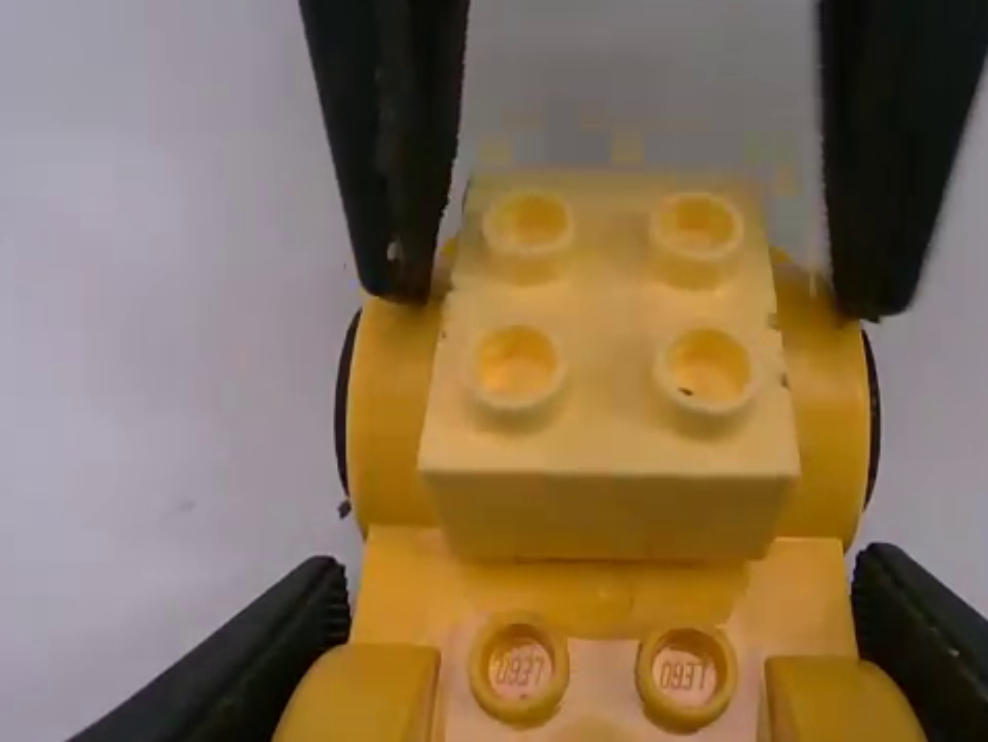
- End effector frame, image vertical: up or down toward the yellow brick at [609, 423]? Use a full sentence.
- In my own camera frame, to point at the yellow brick at [609, 423] I have to go up.
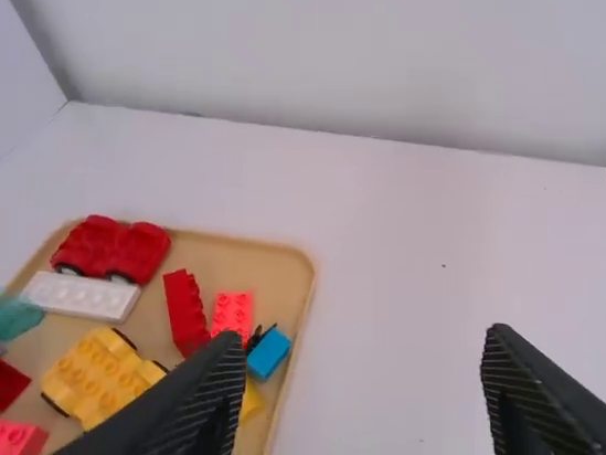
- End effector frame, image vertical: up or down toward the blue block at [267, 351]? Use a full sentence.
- In my own camera frame, to point at the blue block at [267, 351] I have to go down.
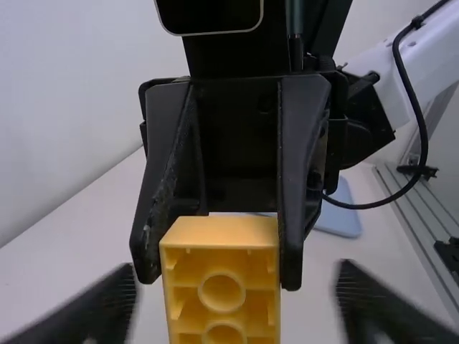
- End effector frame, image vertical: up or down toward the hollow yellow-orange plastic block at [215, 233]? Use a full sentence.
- In my own camera frame, to point at the hollow yellow-orange plastic block at [215, 233] I have to go up.
